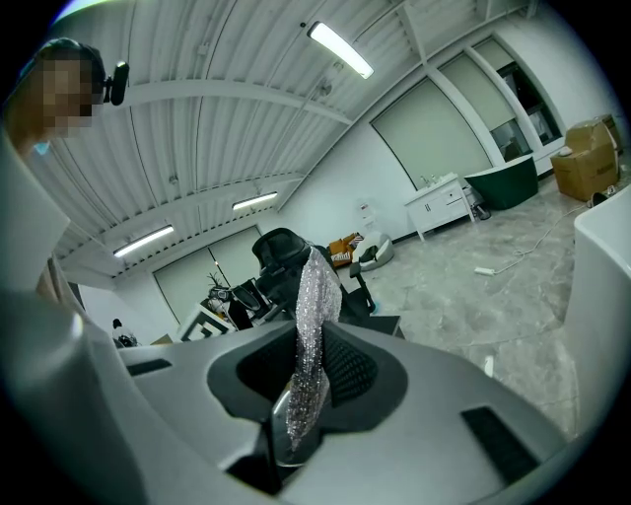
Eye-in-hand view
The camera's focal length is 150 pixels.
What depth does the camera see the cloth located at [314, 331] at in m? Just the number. 0.09
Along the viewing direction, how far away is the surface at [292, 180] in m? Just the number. 3.85
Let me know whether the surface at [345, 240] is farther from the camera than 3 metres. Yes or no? Yes
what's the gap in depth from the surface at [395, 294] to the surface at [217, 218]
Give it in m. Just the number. 2.06
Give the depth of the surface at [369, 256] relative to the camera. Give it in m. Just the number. 2.74
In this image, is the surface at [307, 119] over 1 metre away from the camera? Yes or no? Yes
